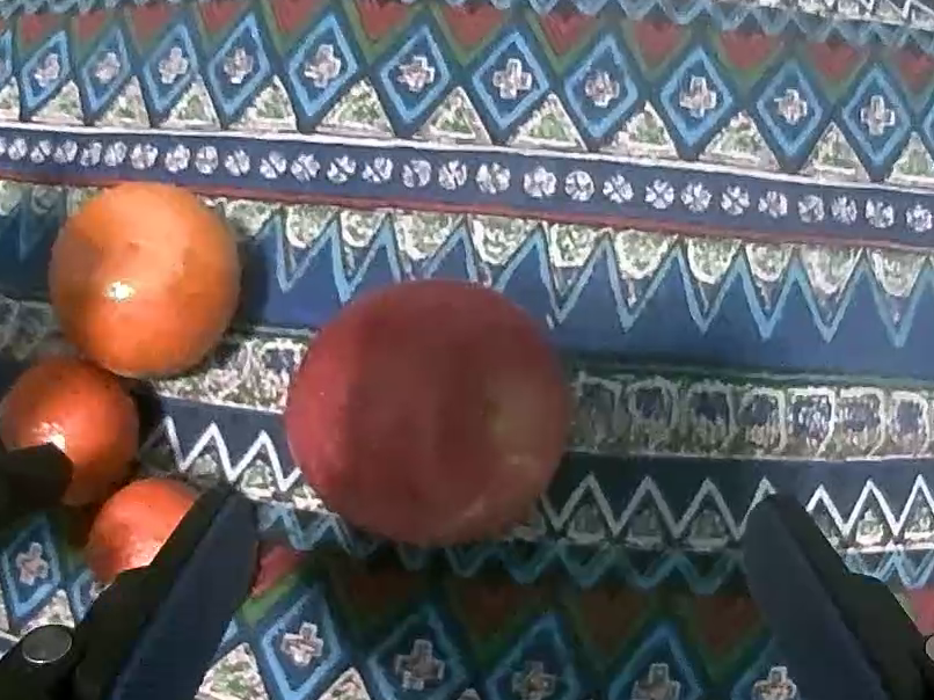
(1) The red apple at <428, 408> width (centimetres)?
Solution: I'd estimate 7 cm.
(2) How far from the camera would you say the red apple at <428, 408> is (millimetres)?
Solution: Its depth is about 168 mm.
